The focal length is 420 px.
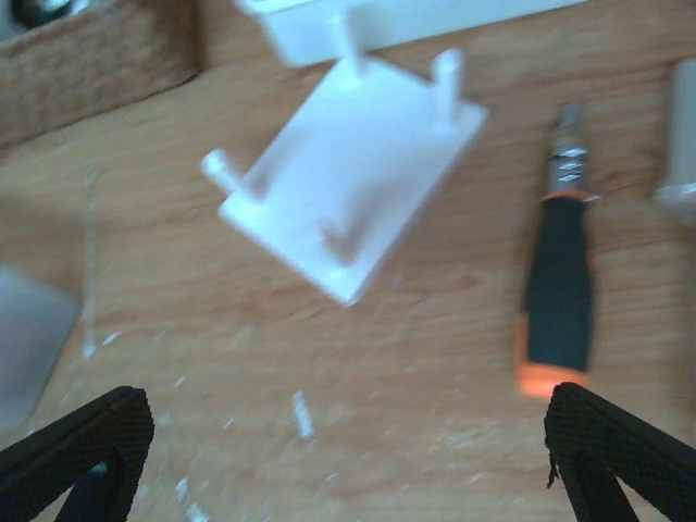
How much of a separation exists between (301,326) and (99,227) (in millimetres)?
196

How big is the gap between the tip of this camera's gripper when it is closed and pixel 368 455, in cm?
17.6

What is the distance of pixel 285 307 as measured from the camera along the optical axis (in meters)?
0.288

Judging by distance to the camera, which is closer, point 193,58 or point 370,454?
point 370,454

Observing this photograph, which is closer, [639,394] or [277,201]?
[639,394]

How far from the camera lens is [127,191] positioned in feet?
1.140

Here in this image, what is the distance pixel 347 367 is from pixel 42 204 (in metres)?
0.304

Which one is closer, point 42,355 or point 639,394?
point 639,394

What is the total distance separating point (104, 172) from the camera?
1.178 feet

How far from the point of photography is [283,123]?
1.095 feet

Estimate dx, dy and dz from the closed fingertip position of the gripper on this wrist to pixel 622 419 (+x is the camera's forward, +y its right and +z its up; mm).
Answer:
(-23, 47, 5)

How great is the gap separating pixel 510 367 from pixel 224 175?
203 millimetres

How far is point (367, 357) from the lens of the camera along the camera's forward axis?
26.7cm

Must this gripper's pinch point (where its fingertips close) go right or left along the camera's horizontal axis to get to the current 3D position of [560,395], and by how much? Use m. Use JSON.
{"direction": "right", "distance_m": 0.045}

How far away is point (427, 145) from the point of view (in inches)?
11.19

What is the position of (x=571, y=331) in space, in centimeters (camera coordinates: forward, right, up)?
(21.4, 11.6, -3.7)

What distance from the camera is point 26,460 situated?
0.062 meters

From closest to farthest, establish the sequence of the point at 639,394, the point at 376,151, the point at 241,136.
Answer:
the point at 639,394
the point at 376,151
the point at 241,136

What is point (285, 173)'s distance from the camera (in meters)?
0.302

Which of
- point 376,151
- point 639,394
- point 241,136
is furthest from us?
point 241,136

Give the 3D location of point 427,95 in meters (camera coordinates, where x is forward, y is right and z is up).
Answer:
(0.295, 0.058, 0.115)

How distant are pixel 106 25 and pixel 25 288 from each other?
0.617 feet

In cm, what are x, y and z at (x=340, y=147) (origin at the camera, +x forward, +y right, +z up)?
(29.8, -0.3, 7.9)

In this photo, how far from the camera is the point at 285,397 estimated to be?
0.886ft

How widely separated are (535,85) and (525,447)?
23.9 cm

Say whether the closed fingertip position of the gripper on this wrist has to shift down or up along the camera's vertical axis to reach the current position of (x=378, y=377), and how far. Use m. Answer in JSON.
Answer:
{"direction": "down", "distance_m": 0.041}

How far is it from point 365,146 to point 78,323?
254mm
